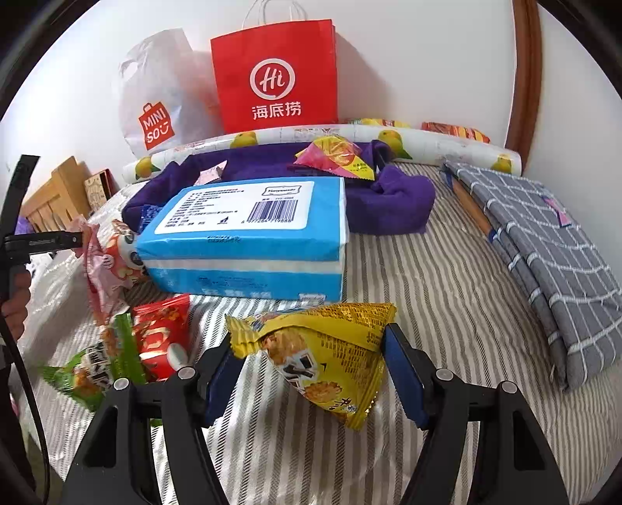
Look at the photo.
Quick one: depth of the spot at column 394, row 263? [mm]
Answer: About 194 millimeters.
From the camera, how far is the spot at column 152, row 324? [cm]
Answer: About 12.8 centimeters.
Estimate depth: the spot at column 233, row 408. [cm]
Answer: About 11.3 centimeters.
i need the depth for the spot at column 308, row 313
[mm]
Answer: About 92 millimeters.
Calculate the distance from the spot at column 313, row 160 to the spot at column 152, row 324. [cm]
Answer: About 24.7 centimeters.
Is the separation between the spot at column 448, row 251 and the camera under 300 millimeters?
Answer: Yes.
